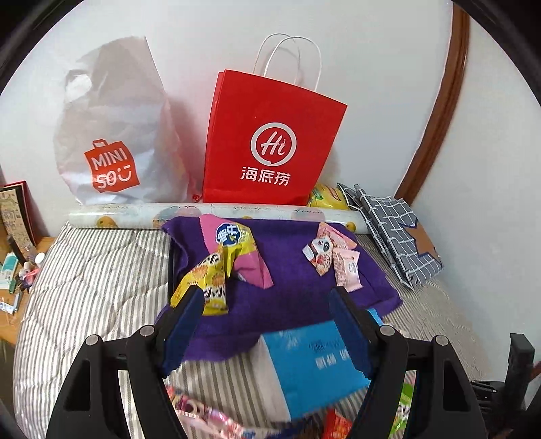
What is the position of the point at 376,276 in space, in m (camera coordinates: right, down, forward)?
(0.188, 0.072, 0.316)

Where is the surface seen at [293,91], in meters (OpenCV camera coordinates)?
(0.044, -0.239, 0.284)

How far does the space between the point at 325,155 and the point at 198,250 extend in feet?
0.967

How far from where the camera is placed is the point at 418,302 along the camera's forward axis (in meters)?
0.336

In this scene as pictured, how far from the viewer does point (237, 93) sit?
27.1 cm

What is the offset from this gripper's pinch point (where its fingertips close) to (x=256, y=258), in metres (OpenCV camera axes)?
(-0.013, -0.004, 0.138)

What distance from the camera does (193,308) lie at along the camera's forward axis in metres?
0.095

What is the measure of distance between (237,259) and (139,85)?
0.283m

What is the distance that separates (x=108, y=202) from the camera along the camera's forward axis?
0.276m

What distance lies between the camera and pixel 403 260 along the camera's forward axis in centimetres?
37.4

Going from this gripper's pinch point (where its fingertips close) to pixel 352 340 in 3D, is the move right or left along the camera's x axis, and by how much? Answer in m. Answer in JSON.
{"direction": "right", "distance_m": 0.038}

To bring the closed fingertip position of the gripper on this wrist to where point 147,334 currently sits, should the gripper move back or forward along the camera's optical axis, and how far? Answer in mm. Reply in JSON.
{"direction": "back", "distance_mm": 64}

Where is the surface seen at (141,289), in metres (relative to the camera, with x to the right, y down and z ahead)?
(-0.164, 0.073, 0.230)

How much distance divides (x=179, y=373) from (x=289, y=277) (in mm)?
209

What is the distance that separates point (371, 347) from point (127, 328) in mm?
244

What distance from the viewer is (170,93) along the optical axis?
31.0 cm

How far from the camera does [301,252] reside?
36.2 cm

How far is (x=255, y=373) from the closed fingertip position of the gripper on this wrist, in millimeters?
126

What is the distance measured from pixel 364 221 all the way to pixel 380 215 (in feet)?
0.158

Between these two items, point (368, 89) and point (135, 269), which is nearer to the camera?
point (135, 269)

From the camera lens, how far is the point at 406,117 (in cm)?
46.4

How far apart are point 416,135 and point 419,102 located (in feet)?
0.414

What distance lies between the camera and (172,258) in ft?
0.819

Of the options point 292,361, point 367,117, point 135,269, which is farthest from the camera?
point 367,117

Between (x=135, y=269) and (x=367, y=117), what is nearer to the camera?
(x=135, y=269)

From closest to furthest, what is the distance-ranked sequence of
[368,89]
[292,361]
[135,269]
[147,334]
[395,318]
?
1. [147,334]
2. [292,361]
3. [135,269]
4. [395,318]
5. [368,89]

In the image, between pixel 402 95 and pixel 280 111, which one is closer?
pixel 280 111
